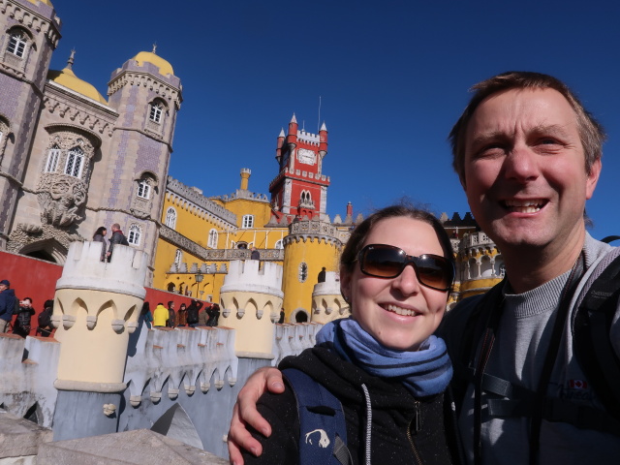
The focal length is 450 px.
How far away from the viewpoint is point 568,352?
1519 millimetres

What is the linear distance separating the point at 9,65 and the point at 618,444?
2308cm

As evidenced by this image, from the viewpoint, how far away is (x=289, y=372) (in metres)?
1.72

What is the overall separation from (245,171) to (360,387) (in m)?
49.7

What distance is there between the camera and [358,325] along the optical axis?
6.05 feet

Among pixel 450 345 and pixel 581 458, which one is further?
pixel 450 345

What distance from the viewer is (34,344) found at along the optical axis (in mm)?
6496

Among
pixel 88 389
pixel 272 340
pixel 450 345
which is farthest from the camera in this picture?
pixel 272 340

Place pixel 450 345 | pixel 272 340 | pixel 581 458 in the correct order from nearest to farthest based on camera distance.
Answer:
pixel 581 458 < pixel 450 345 < pixel 272 340

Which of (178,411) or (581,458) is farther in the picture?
(178,411)

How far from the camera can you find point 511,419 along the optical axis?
1.69 meters

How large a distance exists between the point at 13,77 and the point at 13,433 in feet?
67.1

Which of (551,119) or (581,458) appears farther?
(551,119)

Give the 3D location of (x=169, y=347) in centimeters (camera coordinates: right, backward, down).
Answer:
(-267, -846, 218)

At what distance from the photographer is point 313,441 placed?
4.82 feet

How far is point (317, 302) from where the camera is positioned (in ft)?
51.1

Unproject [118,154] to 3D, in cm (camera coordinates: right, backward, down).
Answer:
(-993, -2316, -405)

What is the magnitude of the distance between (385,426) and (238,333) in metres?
8.81

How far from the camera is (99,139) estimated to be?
22.3 meters

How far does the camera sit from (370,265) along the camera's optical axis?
6.23ft

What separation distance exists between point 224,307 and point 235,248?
26.6 metres

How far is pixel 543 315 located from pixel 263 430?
1.14 meters

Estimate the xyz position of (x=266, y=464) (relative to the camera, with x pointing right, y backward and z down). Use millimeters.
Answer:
(-146, -1509, 785)
